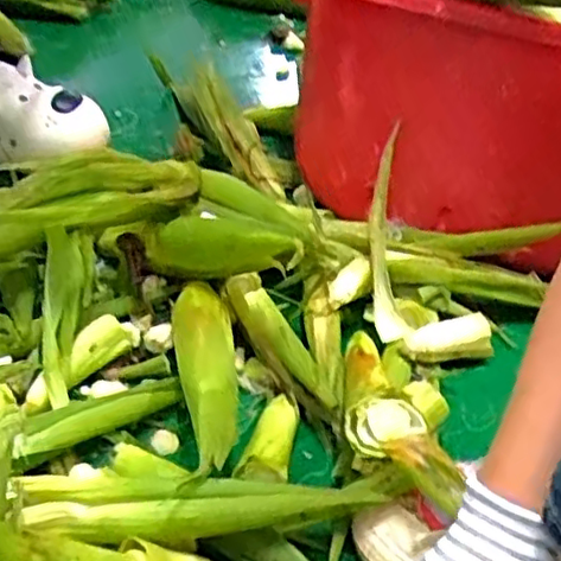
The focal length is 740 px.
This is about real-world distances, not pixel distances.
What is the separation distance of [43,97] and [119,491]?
529 mm

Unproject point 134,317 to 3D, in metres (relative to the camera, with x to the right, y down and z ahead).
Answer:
(-0.131, 0.033, 0.666)

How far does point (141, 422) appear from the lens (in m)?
0.582

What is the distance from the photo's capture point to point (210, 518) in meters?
0.463

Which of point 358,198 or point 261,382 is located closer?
point 261,382

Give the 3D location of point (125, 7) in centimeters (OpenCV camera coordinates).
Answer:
(-28.3, -49.7, 136.2)

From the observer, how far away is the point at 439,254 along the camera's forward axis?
681mm

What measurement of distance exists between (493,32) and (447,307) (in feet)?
0.812

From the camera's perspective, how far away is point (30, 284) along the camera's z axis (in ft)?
2.192

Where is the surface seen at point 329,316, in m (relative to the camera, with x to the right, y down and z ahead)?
(0.043, 0.031, 0.648)

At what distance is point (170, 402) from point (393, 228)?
280mm

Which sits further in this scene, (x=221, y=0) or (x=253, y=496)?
(x=221, y=0)

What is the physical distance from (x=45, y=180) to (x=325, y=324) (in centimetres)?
27.2

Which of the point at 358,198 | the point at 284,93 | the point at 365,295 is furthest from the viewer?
the point at 284,93

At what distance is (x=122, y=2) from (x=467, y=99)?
2.848ft

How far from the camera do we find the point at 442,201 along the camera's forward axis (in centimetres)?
71.2

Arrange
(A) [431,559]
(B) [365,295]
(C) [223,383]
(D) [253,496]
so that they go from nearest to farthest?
(A) [431,559]
(D) [253,496]
(C) [223,383]
(B) [365,295]

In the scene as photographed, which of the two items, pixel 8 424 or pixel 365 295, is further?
pixel 365 295

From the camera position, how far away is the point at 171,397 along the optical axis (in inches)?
23.02

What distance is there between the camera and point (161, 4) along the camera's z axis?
144.8 centimetres

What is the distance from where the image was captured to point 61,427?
0.538 metres

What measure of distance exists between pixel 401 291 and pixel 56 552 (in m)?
0.374

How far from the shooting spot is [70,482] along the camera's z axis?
1.549 feet
